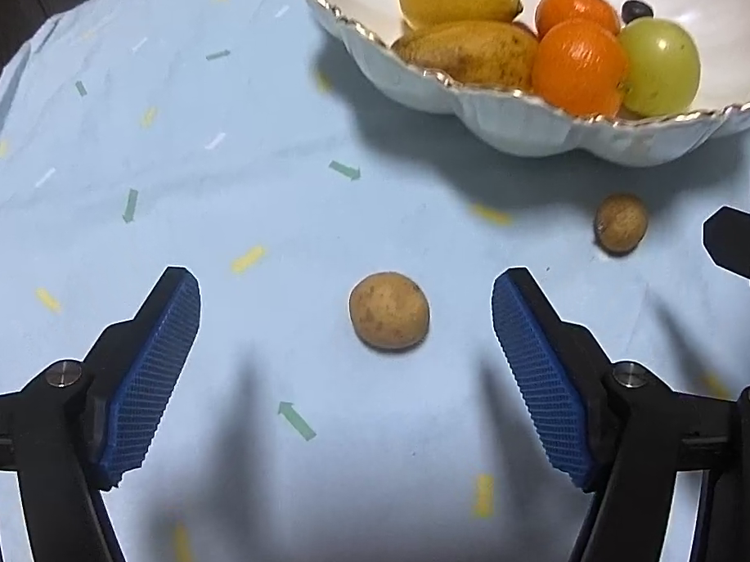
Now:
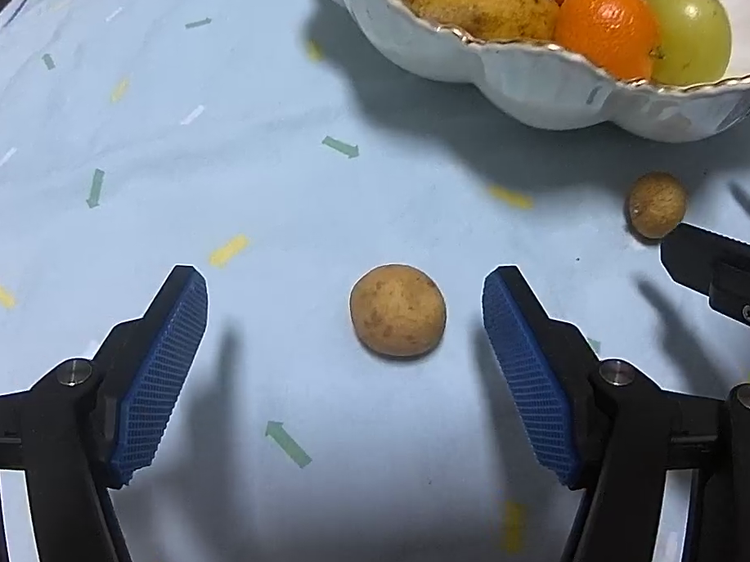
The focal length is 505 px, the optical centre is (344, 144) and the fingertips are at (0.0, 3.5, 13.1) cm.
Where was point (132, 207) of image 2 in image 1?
[163, 223]
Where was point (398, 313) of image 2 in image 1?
[388, 312]
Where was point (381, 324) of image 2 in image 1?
[374, 320]
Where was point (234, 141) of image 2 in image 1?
[251, 165]
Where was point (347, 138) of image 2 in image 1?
[350, 162]
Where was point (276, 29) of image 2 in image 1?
[287, 61]
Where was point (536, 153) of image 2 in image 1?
[516, 175]
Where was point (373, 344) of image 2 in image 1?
[368, 338]
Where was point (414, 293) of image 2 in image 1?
[401, 295]
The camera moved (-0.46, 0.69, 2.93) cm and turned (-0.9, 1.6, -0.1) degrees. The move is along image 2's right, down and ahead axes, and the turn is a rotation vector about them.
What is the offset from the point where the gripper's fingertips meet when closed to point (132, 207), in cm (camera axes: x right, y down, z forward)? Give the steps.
Match in image 1: (163, 223)
Lens distortion: too large to triangulate
Depth ≈ 17.6 cm
Right of the camera ≈ -7.9 cm
Down from the camera ≈ 2.3 cm
Offset = (right, down, depth) - fingertips = (-7.9, 2.3, 17.6) - (0.0, 3.5, 13.1) = (-7.9, -1.2, 4.5) cm
Between the fingers? no
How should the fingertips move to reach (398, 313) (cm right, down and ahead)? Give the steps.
Match in image 1: (388, 312)
Lens distortion: small
With the camera's turn undone = (388, 312) rotated by (0.9, -1.6, 0.1) degrees = (373, 303)
Parallax in x = 373 - 398 = -25 px
Pixels from centre = 373 - 344 = 29 px
Depth = (focal length · move right - pixels from centre · move ahead) / parallax = (505 · (-0.46) - 29 · 2.93) / (-25) = (-232.3 - 84.97) / (-25) = -317.27 / (-25) = 12.7 cm
Right of the camera ≈ 1.4 cm
Down from the camera ≈ 4.4 cm
Offset = (right, down, depth) - fingertips = (1.4, 4.4, 12.7) - (0.0, 3.5, 13.1) = (1.4, 0.9, -0.4) cm
Between the fingers? yes
